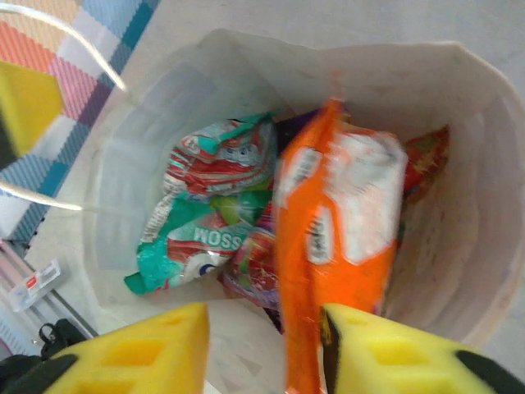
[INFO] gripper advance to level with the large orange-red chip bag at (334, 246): 6 centimeters
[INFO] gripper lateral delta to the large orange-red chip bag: 3 centimeters right
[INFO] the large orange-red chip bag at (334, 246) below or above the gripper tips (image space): above
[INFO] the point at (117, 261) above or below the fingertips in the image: above
